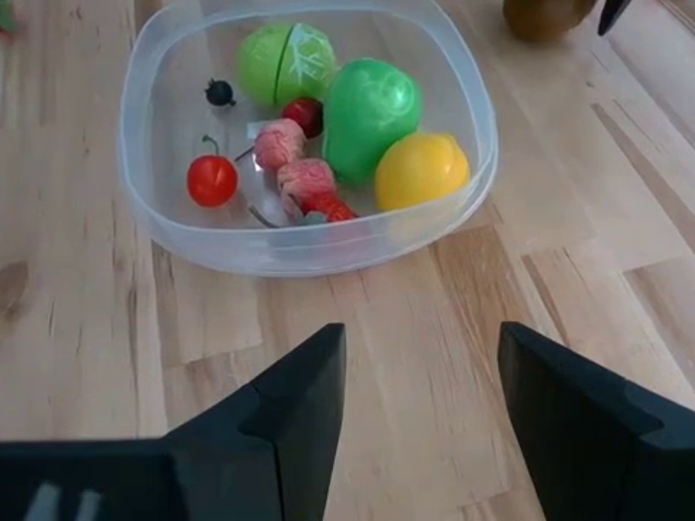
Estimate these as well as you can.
Setting something down next to the yellow lemon but not between the yellow lemon and the tupperware, which side of the yellow lemon should it go, right or left?

right

If the tupperware slid steadily rightward across the picture while the yellow lemon stayed put, would their side-to-side gap shrink at first?

yes

